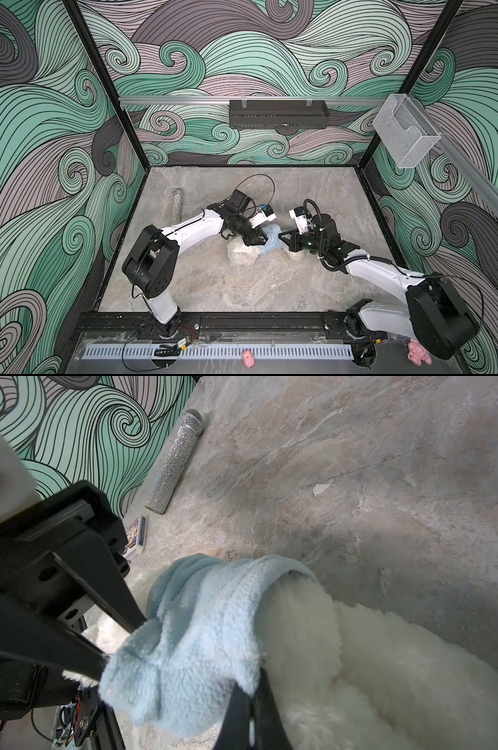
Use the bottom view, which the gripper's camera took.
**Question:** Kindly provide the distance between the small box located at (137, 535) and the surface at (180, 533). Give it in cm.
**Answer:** Estimated: 13.4 centimetres.

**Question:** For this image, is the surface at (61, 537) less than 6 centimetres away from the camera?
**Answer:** No

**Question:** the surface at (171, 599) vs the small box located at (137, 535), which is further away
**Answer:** The small box located at (137, 535) is more distant.

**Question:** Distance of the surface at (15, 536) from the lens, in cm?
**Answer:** 9.8 centimetres or so.

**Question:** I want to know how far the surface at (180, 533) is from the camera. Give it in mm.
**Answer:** 395 millimetres.

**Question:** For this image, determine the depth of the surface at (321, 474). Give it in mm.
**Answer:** Depth: 251 millimetres.

